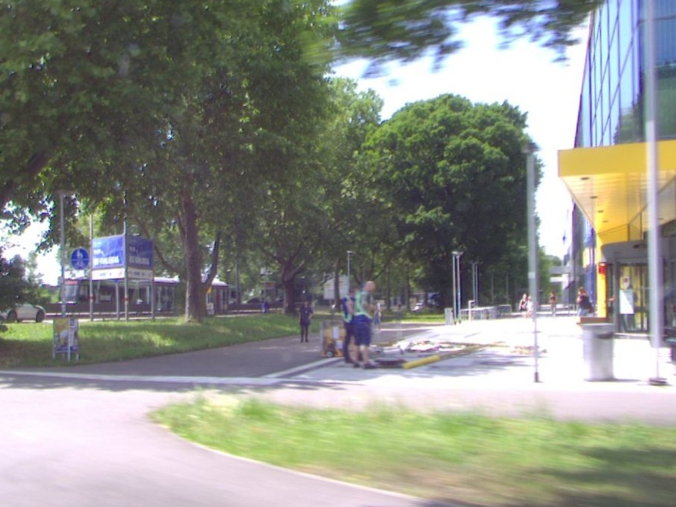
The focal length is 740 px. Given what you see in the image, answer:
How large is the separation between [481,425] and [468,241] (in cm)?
5367

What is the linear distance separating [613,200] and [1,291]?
19210mm

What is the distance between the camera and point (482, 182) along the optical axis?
56.0 meters

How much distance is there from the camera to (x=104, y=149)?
1916 centimetres

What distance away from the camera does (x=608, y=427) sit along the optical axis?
28.0 feet

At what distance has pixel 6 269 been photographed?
19613mm

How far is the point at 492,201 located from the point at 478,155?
3701 millimetres

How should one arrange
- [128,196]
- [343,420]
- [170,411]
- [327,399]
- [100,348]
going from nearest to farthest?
[343,420] < [170,411] < [327,399] < [100,348] < [128,196]

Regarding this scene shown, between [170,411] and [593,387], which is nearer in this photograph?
[170,411]

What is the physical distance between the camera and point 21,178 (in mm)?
20524

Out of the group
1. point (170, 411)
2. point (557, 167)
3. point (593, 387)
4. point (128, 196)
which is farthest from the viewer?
point (128, 196)

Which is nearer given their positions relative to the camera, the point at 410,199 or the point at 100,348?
the point at 100,348

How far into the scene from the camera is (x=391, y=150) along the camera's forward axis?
207ft

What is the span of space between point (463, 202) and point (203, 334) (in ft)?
99.5

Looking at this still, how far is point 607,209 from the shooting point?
27742mm

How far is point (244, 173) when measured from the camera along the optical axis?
35072mm

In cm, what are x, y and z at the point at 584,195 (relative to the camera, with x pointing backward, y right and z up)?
(-2401, 761, 170)

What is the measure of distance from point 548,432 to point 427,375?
21.7ft

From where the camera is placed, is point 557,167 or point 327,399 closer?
point 327,399

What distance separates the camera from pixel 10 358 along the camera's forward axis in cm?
1863

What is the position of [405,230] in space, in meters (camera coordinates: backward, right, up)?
(-57.21, 5.08, 1.63)

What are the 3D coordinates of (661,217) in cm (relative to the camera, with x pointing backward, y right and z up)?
(-1310, 540, 57)

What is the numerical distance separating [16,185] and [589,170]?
15.8 m
